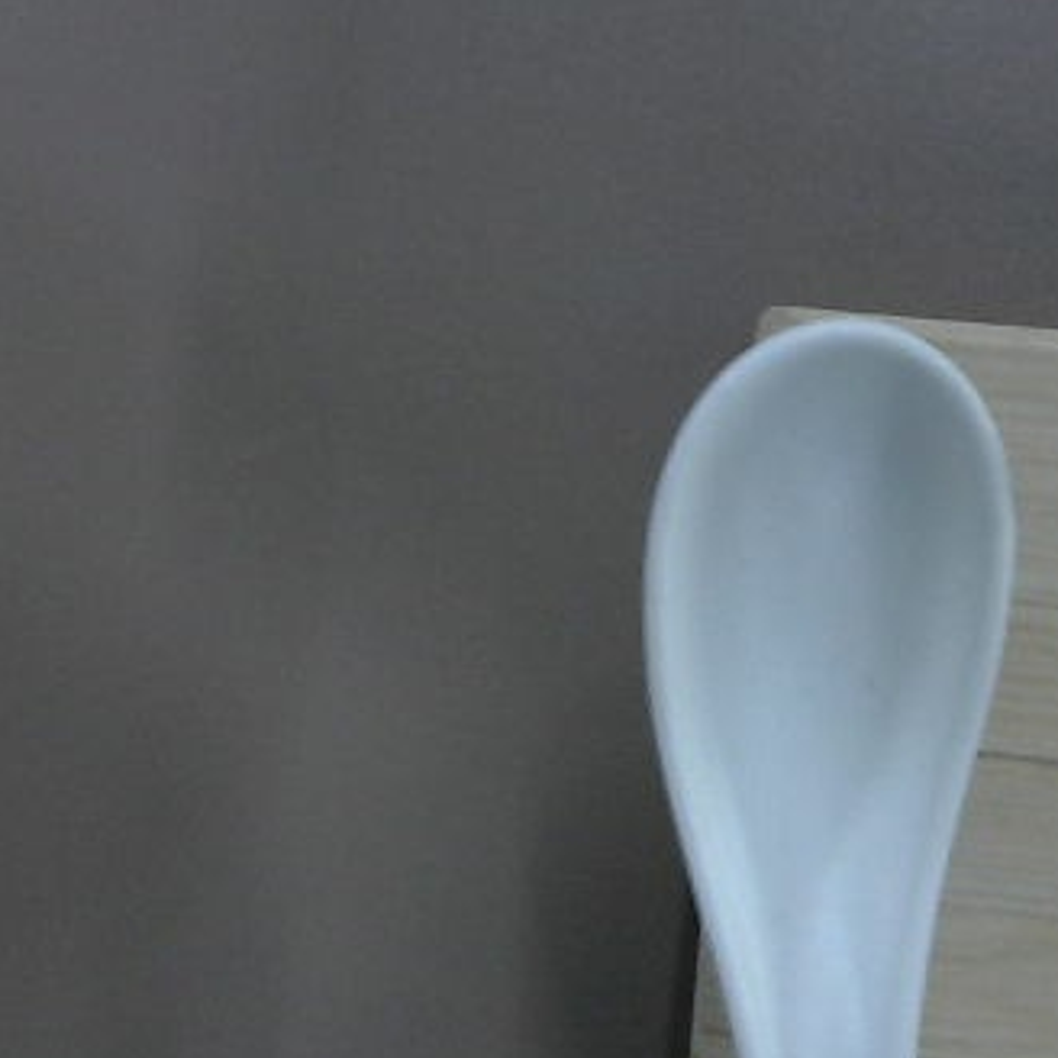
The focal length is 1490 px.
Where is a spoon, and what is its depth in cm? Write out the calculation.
Location: (833, 514)
Edges: (657, 718), (975, 753)
Apparent size = sqrt((975 - 657)^2 + (753 - 718)^2) = 320 px
Physical size ≈ 3.3 cm
Depth = focal length * physical size / apparent size = 1490 * 3.3 / 320 = 15.4 cm
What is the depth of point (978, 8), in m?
0.246
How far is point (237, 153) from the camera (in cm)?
25.6
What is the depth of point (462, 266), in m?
0.251
